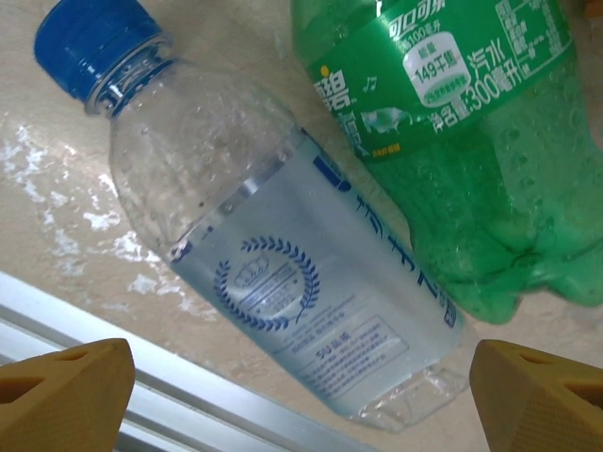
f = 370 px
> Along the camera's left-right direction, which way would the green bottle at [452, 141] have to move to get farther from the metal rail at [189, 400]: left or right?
right
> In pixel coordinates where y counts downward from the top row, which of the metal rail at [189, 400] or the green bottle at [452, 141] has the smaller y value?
the green bottle
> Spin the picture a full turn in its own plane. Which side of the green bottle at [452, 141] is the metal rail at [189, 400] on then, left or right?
left
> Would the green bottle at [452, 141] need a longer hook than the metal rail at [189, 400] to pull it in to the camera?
no
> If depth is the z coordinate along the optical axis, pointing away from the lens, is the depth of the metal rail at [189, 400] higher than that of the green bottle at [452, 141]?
yes
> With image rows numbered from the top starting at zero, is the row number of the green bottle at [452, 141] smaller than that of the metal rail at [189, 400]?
yes
